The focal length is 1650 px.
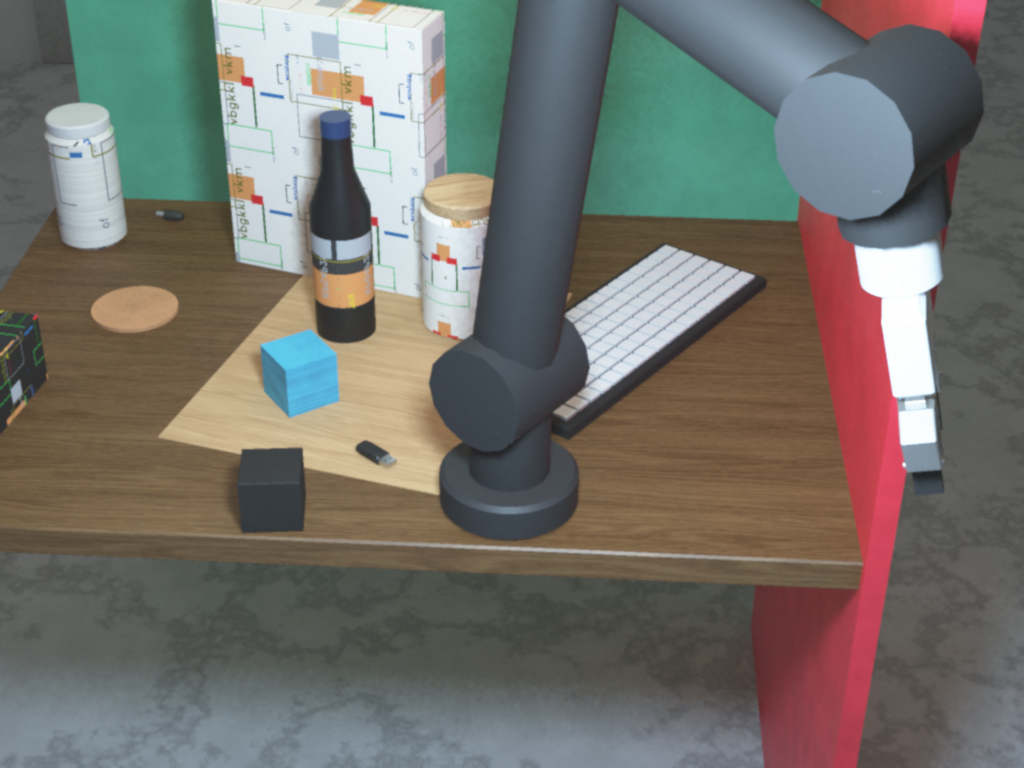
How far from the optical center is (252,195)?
173.2cm

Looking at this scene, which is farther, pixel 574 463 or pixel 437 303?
pixel 437 303

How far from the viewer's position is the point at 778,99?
101.5 cm

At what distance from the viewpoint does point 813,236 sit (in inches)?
68.67

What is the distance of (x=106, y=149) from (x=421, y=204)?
37.6cm

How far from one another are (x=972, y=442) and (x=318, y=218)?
54.44 inches

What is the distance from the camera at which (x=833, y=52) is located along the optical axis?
3.260ft

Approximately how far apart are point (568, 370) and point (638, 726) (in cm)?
84.6

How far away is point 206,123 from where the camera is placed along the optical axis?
2011 millimetres

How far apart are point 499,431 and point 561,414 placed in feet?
0.65

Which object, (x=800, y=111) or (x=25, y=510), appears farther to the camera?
(x=25, y=510)

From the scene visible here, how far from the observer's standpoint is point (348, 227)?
157.7 cm

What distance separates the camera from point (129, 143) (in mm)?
2032

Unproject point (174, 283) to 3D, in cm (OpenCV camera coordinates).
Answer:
(-35.7, -10.6, 174.5)

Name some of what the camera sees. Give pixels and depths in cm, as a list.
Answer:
- coaster (134, 309): 169.1 cm
- plug (375, 454): 146.9 cm

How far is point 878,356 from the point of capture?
4.353ft

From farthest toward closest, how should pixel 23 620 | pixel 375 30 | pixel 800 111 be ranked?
pixel 23 620 → pixel 375 30 → pixel 800 111

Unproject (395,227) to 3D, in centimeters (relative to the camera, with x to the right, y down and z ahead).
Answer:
(-11.9, -16.0, 168.7)
